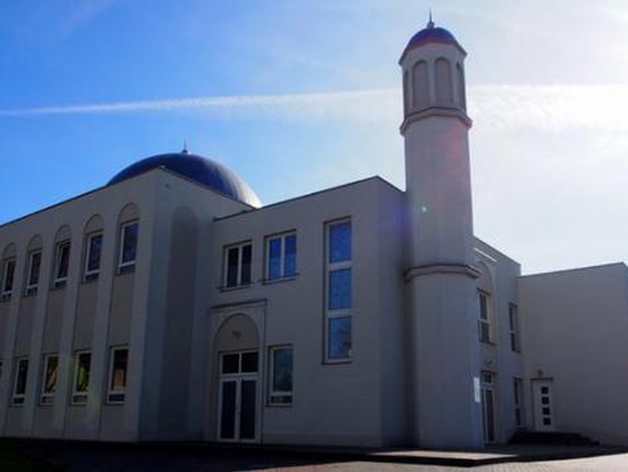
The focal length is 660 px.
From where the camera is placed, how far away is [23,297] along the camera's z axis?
23.5 metres

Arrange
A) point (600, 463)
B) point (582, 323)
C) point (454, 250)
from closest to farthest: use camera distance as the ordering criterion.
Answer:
point (600, 463)
point (454, 250)
point (582, 323)

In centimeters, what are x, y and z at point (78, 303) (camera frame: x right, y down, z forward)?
(-752, 217, 2102)

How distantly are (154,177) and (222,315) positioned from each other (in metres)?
4.63

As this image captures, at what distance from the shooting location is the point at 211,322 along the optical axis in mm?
20142

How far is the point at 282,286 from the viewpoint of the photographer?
18829 mm

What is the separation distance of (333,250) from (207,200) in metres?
5.32

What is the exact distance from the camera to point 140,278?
62.4 ft

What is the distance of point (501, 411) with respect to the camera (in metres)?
22.0

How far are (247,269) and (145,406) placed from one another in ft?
16.2

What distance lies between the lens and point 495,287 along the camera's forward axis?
23.7 metres

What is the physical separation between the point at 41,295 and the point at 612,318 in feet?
65.4

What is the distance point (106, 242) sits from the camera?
814 inches

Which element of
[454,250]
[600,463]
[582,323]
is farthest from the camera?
[582,323]

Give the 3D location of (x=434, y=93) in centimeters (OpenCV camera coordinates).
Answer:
(347, -408, 1908)

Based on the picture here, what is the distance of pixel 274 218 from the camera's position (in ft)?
64.8

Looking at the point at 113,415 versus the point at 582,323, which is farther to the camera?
the point at 582,323

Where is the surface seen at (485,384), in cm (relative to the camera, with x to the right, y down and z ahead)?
(553, 480, 2150)

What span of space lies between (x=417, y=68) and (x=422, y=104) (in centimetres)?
124

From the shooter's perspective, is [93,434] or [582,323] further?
[582,323]

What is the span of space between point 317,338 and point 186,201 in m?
6.44

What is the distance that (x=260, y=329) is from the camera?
18.9 meters

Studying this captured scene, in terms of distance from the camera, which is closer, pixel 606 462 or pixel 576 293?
pixel 606 462
